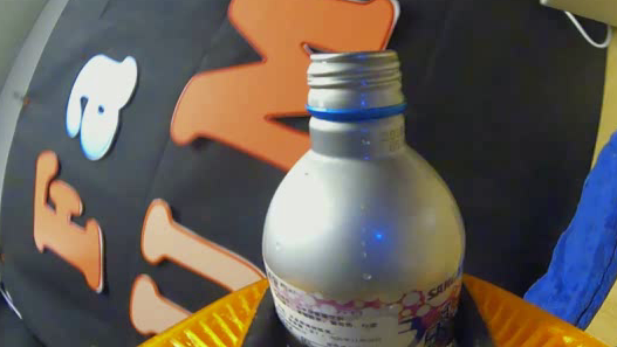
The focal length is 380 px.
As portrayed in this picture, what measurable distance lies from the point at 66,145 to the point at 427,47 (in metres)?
0.77

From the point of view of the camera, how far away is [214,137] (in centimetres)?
54.8

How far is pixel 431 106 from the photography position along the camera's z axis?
0.49m

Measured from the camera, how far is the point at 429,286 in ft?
0.30

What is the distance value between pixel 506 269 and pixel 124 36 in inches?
33.32

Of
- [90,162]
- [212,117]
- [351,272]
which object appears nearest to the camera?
[351,272]

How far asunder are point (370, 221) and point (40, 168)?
932 millimetres

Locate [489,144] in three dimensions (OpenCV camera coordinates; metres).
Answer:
(0.246, -0.040, 0.465)

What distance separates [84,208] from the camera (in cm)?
67.5

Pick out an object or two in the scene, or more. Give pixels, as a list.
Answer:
- silver water bottle (361,219)

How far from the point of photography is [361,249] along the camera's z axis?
8.9 centimetres

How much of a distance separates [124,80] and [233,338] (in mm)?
707

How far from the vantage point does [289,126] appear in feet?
1.70

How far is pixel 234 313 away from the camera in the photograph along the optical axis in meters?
0.12

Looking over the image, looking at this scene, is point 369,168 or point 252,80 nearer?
point 369,168

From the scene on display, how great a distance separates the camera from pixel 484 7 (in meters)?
0.49

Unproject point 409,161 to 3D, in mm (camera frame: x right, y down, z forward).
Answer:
(27, -3, 97)

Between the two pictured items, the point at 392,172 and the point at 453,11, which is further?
the point at 453,11
